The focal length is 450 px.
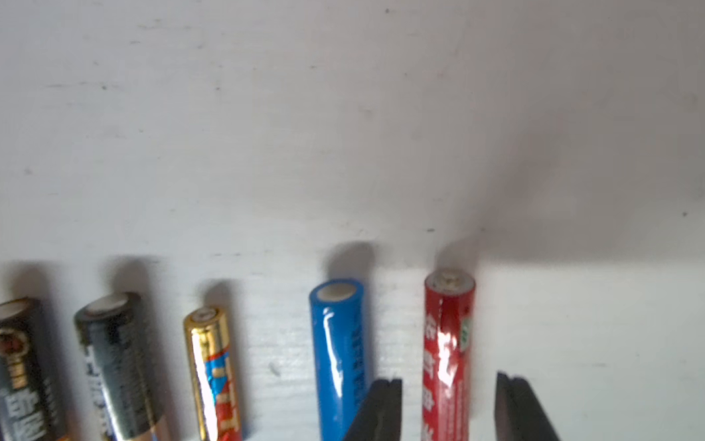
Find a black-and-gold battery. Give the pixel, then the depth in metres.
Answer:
(20, 400), 0.138 metres

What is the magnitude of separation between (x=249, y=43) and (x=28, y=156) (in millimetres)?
62

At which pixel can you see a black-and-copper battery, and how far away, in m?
[124, 393], 0.133 m

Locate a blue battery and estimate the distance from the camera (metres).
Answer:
(336, 351), 0.118 metres

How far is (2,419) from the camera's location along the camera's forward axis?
13.9 centimetres

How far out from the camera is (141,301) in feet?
0.436

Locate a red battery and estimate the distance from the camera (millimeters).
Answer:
[449, 338], 112 millimeters

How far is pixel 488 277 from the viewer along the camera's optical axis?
119 millimetres

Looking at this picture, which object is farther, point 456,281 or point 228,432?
point 228,432

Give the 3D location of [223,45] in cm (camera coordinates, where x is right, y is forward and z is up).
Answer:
(-3.0, 11.1, 4.0)

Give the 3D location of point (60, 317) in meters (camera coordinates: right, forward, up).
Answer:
(-0.076, 0.142, -0.022)

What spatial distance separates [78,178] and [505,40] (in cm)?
11.2

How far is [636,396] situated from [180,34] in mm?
151

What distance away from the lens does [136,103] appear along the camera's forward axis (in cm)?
11.9

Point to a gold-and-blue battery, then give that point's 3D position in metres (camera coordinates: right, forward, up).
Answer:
[217, 393], at (-0.033, 0.132, -0.040)

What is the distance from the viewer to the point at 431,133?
11.0cm

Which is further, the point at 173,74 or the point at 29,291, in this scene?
the point at 29,291

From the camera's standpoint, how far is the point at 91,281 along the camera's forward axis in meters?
0.137

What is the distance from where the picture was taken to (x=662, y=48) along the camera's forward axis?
9.3 cm

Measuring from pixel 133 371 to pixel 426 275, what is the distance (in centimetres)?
7.7

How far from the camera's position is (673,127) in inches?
3.88
